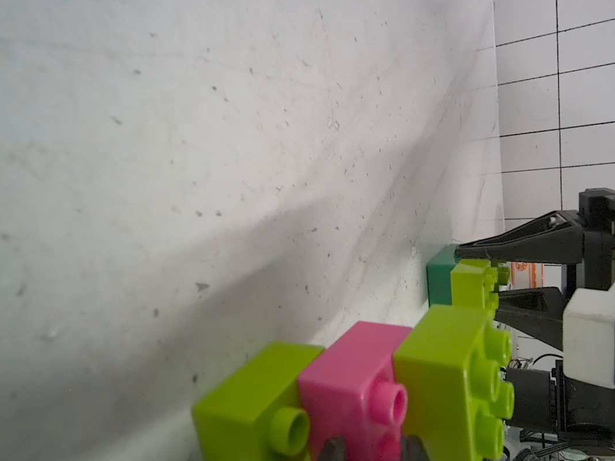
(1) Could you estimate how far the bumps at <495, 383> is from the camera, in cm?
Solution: The bumps at <495, 383> sits about 9.7 centimetres away.
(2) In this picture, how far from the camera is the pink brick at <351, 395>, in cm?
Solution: Somewhere near 8.8 centimetres.
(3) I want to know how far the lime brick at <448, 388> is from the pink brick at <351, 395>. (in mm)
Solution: About 25 millimetres apart.
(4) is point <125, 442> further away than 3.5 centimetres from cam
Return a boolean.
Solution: true
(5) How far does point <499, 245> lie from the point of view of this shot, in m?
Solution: Roughly 0.239 metres from the viewpoint.
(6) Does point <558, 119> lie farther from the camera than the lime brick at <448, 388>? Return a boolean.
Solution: true
